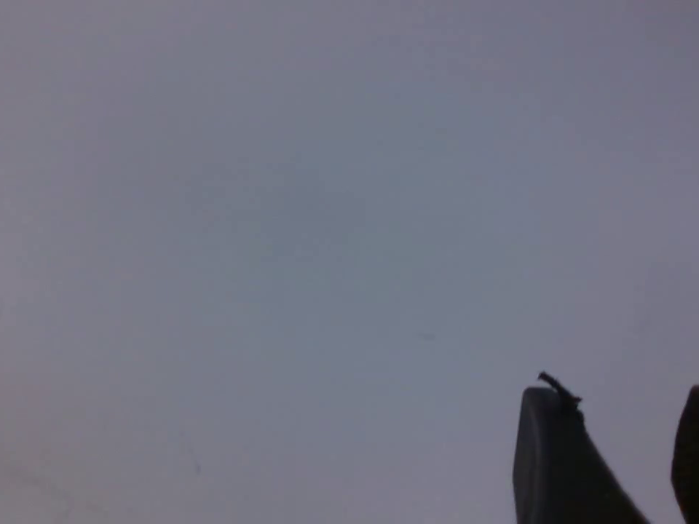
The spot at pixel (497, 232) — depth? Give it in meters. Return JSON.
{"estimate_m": 0.56}
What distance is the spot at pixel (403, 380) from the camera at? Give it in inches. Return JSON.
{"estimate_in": 22}
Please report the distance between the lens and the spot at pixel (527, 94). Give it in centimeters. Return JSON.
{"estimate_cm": 57}
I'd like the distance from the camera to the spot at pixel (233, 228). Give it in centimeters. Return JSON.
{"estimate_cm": 56}
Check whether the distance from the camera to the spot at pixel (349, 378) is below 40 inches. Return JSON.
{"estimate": true}
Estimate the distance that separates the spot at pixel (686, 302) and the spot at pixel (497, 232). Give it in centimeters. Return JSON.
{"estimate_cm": 17}
